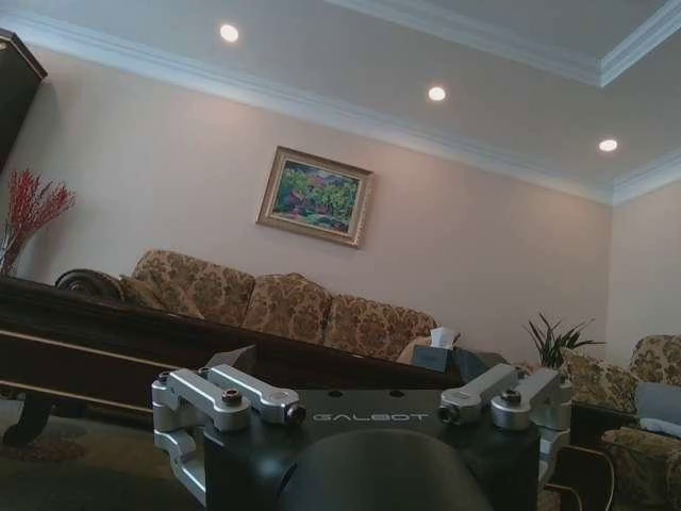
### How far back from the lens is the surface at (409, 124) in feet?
11.4

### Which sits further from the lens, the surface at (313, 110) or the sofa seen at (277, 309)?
surface at (313, 110)

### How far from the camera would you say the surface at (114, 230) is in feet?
9.6

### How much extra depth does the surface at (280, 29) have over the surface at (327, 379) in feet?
6.2

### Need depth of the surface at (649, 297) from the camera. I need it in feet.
10.1

